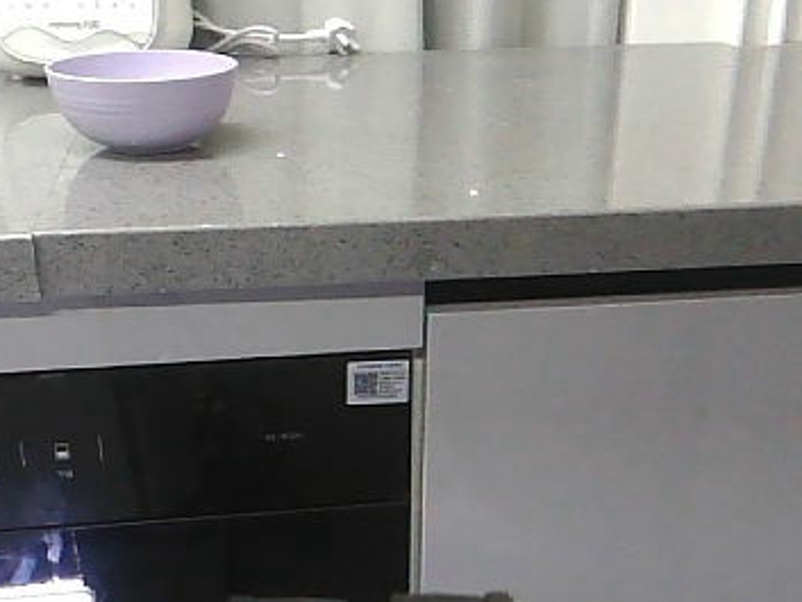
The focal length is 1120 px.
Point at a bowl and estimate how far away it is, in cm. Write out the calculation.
Position in the image: (139, 101)
Edges: (57, 103), (228, 103)
Size in the image = 228 - 57 = 171 px
Physical size ~ 11.5 cm
Depth = focal length * physical size / size in the image = 1120 * 11.5 / 171 = 75.3 cm
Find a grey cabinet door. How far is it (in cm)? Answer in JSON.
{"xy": [732, 575], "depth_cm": 80.6}
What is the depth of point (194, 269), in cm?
65.1
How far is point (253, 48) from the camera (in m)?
1.199
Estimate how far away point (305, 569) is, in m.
0.759
